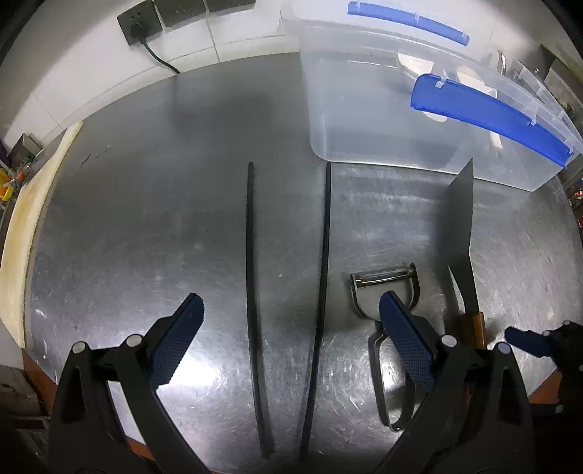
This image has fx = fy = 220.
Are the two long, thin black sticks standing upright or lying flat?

The two long, thin black sticks are lying flat.

Is the steel table at column 145, row 201 located more distant from the camera compared to the knife blade at column 463, row 218?

yes

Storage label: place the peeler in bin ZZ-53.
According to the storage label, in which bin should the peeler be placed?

Bin ZZ-53

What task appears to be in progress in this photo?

Kitchen utensils appear to be being handled or sorted on a metal work surface.

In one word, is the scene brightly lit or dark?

Bright

